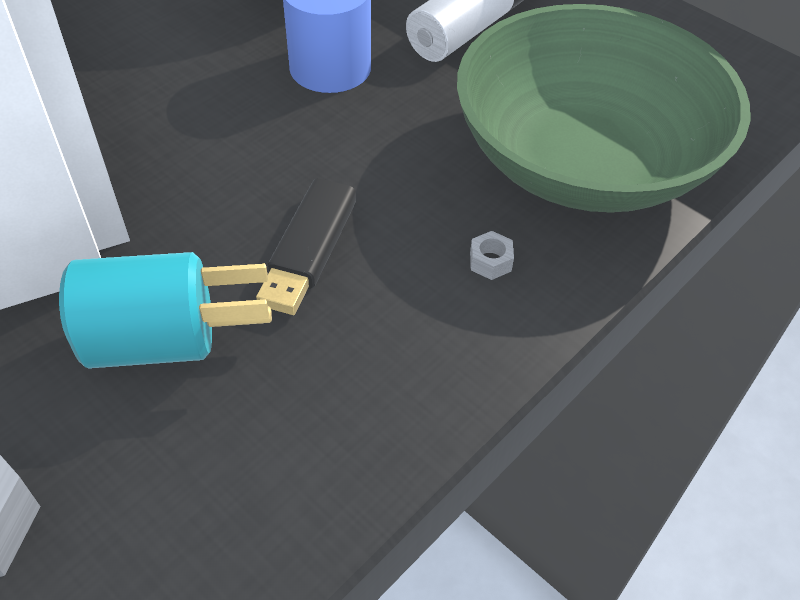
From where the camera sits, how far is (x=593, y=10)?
0.31 m

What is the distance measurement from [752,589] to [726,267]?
28.26 inches

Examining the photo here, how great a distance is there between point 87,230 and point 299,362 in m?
0.07

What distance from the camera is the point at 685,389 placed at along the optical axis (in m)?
0.73

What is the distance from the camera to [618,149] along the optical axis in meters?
0.31

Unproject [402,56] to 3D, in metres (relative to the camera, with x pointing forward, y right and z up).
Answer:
(0.343, 0.001, 0.095)

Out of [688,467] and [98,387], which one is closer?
[98,387]

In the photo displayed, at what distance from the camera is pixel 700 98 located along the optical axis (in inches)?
11.90

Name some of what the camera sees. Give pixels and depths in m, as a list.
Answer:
- bowl (601, 106): 0.321 m
- nut (495, 247): 0.279 m

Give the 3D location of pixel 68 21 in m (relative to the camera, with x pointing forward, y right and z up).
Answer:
(0.353, -0.133, 0.112)

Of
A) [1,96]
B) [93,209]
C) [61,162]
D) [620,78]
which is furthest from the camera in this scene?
[620,78]

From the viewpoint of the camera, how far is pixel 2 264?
0.813 feet

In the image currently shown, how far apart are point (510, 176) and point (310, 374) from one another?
8.9 cm

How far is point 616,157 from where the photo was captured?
30.4 centimetres

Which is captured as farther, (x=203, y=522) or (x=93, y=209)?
(x=93, y=209)

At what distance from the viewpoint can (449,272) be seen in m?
0.28

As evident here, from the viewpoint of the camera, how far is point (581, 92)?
0.32m

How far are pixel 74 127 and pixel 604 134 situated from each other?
177 mm
